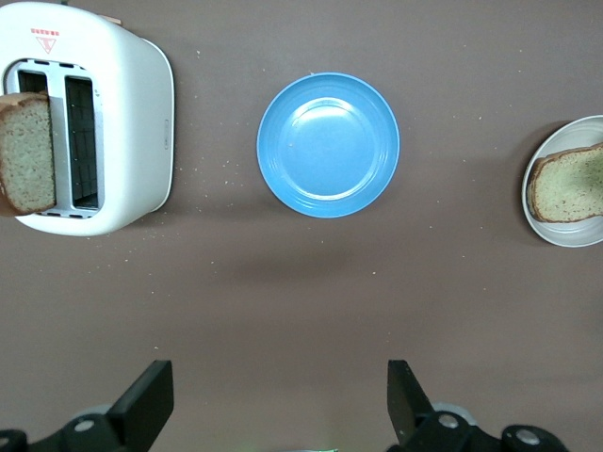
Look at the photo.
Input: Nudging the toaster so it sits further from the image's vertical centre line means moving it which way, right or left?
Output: left
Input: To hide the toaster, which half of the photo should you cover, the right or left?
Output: left
